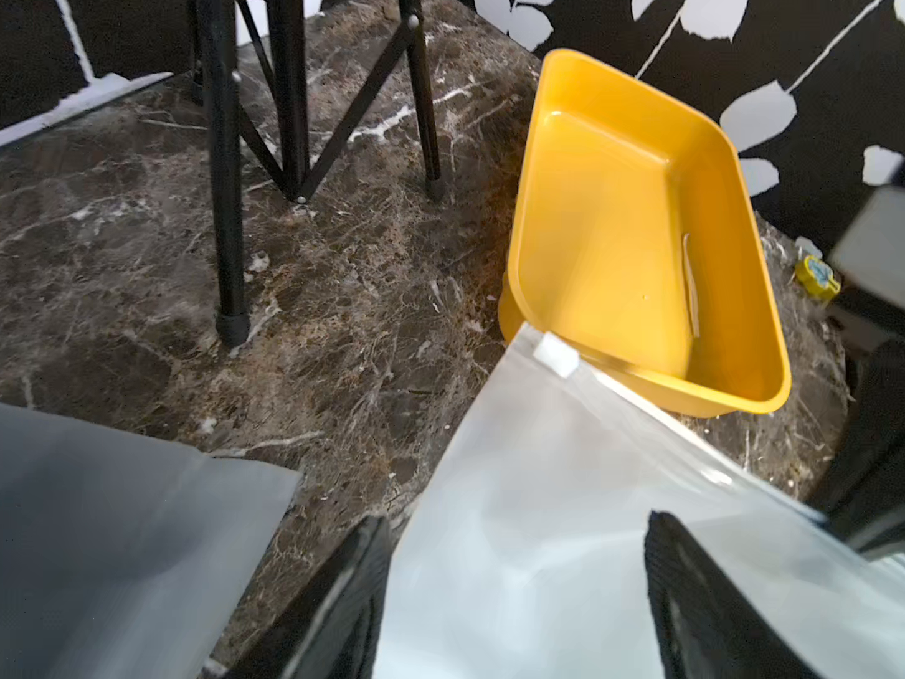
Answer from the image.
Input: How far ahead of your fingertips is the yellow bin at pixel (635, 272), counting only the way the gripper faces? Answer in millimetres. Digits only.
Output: 340
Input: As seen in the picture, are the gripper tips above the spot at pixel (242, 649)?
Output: yes
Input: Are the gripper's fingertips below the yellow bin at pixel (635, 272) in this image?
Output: yes
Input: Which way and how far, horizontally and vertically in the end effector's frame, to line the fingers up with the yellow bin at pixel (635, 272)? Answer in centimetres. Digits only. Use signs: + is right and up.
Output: (+13.2, -9.2)
